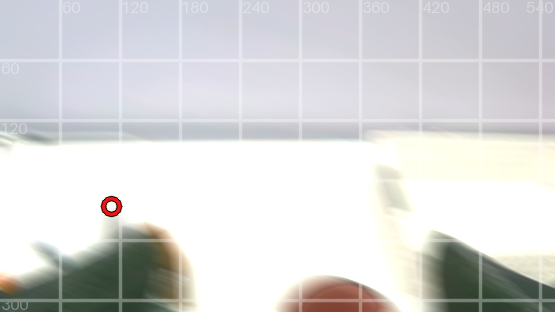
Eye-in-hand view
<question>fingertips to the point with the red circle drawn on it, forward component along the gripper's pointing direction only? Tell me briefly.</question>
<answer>Around 127 mm forward.</answer>
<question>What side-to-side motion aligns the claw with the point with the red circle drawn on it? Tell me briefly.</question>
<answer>149 mm to the left, more or less.</answer>
